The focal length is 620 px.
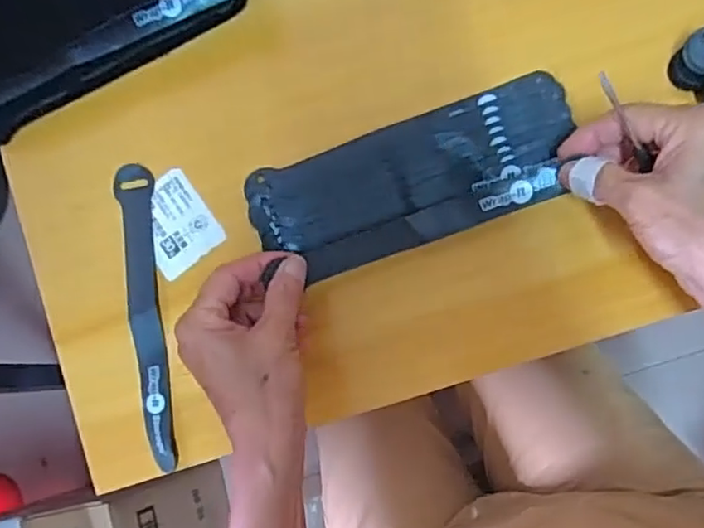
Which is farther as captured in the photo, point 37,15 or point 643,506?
point 37,15

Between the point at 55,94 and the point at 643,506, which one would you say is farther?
the point at 55,94

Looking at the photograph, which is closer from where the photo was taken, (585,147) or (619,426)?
(585,147)

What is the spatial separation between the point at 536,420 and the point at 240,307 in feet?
0.768

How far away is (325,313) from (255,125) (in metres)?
0.131

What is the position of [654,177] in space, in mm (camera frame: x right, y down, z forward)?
(150, -41, 307)

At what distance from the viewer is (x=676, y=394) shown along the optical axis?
777 mm

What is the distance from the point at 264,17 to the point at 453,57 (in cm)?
12.7

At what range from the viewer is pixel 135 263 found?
1.379 ft

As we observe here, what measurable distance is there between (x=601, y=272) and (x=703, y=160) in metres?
0.097

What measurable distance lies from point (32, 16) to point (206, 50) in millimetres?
106

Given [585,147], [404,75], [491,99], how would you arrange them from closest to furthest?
[585,147] → [491,99] → [404,75]

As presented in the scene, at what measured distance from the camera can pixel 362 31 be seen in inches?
17.49

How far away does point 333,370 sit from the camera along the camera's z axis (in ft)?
1.403

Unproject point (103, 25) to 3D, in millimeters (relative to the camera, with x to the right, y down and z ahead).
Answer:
(-157, -148, 438)

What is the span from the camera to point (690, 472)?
43.3 centimetres

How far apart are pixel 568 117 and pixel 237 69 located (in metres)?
0.215

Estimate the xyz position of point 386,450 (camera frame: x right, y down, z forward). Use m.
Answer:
(0.028, 0.145, 0.463)

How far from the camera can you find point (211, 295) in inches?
13.52

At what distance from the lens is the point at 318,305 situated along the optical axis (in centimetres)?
41.8

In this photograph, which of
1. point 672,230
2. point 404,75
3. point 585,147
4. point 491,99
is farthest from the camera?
point 404,75

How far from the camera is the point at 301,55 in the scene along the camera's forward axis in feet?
1.451

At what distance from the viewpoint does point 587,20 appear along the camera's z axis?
0.405 metres
